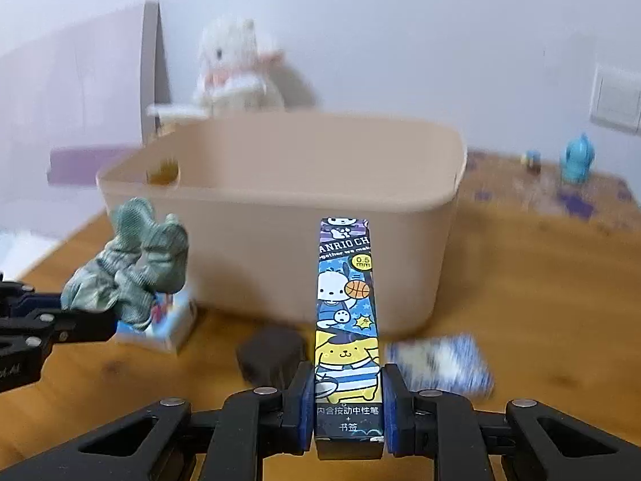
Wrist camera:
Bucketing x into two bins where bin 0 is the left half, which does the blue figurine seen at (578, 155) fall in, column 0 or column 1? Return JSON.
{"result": "column 1"}
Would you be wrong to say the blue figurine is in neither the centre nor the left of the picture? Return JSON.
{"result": "no"}
